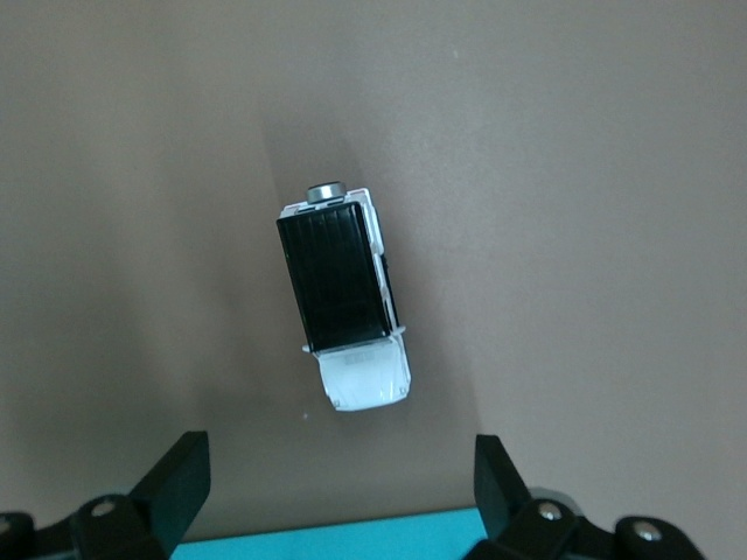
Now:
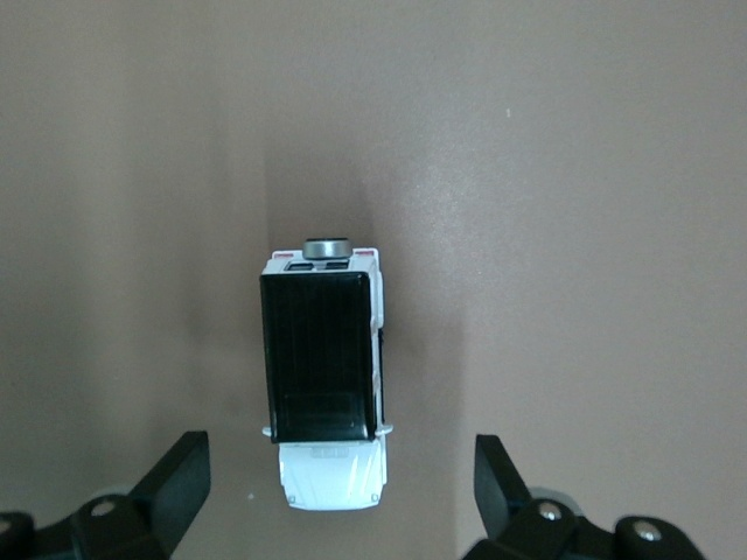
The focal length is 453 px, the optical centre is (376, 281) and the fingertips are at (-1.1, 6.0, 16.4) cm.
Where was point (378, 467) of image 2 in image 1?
[401, 364]
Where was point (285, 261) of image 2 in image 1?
[294, 209]
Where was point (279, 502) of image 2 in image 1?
[329, 417]
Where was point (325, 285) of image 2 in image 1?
[327, 218]
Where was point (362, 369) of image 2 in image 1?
[370, 279]
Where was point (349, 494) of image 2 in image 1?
[381, 391]
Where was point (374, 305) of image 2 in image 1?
[370, 230]
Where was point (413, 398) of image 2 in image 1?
[423, 310]
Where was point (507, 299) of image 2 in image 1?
[485, 213]
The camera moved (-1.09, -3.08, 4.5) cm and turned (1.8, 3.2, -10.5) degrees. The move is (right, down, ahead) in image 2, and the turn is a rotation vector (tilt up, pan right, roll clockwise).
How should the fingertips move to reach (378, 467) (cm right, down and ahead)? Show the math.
In image 1: (401, 364)
Lens distortion: small
Corrected for the turn = (401, 364) rotated by (-1.8, -3.2, 10.5) degrees = (359, 380)
Parallax in y = 380 - 467 = -87 px
Pixels from centre = 380 - 281 = 99 px
Depth = (focal length * move down - pixels from centre * move ahead) / parallax = (453 * (-3.08) - 99 * 4.5) / (-87) = (-1395.24 - 445.5) / (-87) = -1840.74 / (-87) = 21.2 cm
Right of the camera = (x - centre x) * depth / focal length = (378 - 376) * 21.2 / 453 = 0.1 cm
Down from the camera = (y - centre y) * depth / focal length = (467 - 281) * 21.2 / 453 = 8.7 cm
Offset = (right, down, depth) - fingertips = (0.1, 8.7, 21.2) - (-1.1, 6.0, 16.4) = (1.2, 2.7, 4.8) cm
Would closing now pinch that exact spot? no
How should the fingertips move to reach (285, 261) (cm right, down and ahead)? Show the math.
In image 1: (294, 209)
Lens distortion: small
Corrected for the turn = (294, 209) rotated by (-1.8, -3.2, 10.5) degrees = (282, 207)
Parallax in y = 207 - 261 = -54 px
Pixels from centre = 207 - 281 = -74 px
Depth = (focal length * move down - pixels from centre * move ahead) / parallax = (453 * (-3.08) - (-74) * 4.5) / (-54) = (-1395.24 - (-333)) / (-54) = -1062.24 / (-54) = 19.7 cm
Right of the camera = (x - centre x) * depth / focal length = (285 - 376) * 19.7 / 453 = -4.0 cm
Down from the camera = (y - centre y) * depth / focal length = (261 - 281) * 19.7 / 453 = -0.9 cm
Offset = (right, down, depth) - fingertips = (-4.0, -0.9, 19.7) - (-1.1, 6.0, 16.4) = (-2.9, -6.9, 3.3) cm
Would closing now pinch that exact spot? no
